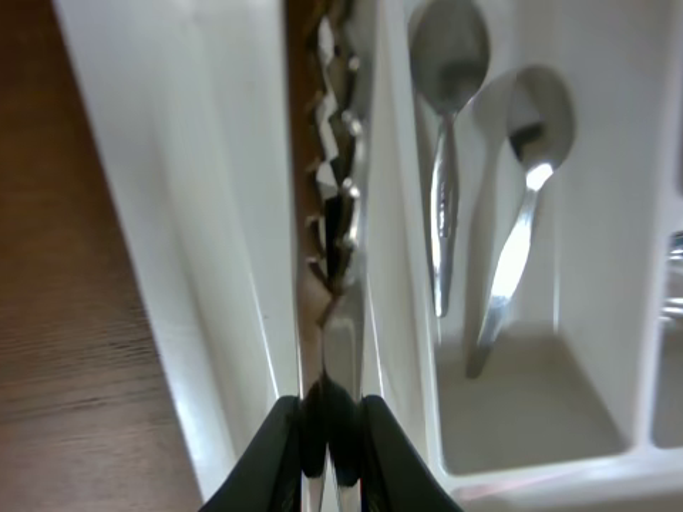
Find the depth of the spot at pixel (x=417, y=474). 6.3 centimeters
Need depth of the spot at pixel (x=665, y=61) from the camera. 13.4 centimeters
Tell me the distance between the camera and the spot at pixel (x=215, y=124). 18.3 centimeters
